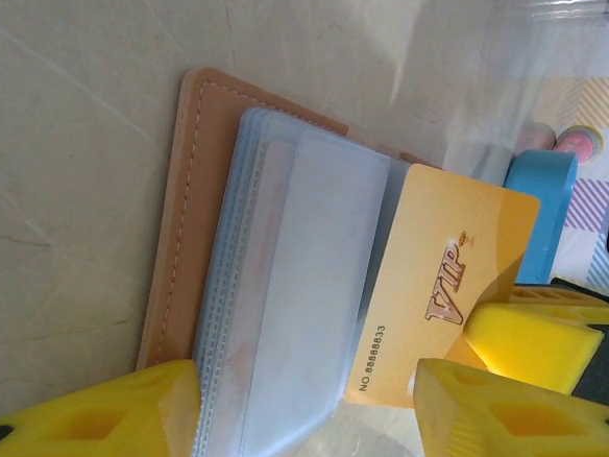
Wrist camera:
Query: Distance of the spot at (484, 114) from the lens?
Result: 25.6 centimetres.
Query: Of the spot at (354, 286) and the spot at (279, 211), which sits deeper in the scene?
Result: I'd go with the spot at (354, 286).
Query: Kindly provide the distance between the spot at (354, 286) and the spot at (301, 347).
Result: That's roughly 2.7 centimetres.
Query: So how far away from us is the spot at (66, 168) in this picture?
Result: I'd estimate 6.9 centimetres.
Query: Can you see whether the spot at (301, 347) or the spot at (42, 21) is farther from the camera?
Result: The spot at (301, 347), I'd say.
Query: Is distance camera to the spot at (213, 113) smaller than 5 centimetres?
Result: No.
